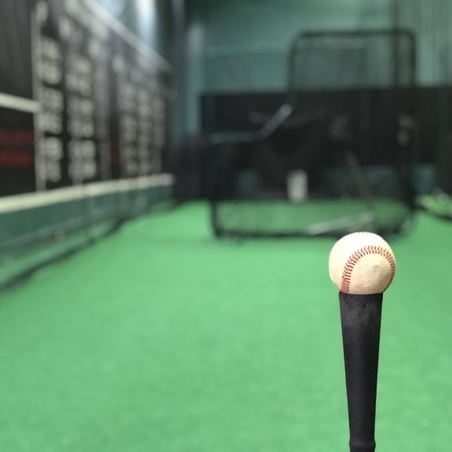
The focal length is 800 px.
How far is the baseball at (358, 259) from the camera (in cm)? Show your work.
Endpoints: (328, 263), (395, 263)
Physical span ≈ 8.8 cm
Apparent span = 395 − 328 = 67 px
Depth = focal length × physical span / apparent span = 800 × 8.8 / 67 = 105.1 cm
